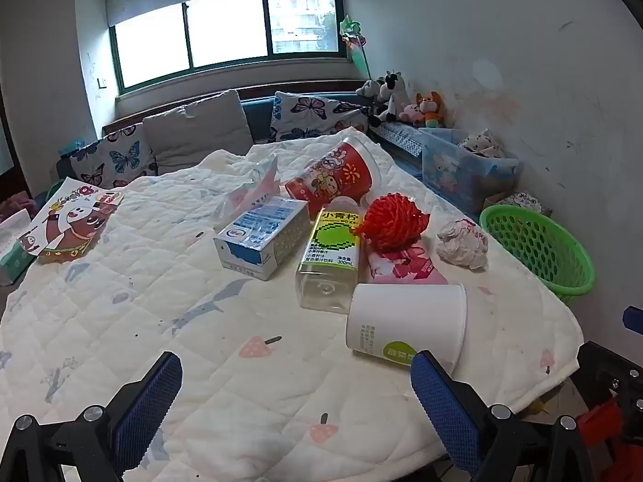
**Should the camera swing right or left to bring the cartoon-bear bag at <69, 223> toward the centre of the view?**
left

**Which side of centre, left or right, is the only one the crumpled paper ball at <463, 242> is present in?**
right

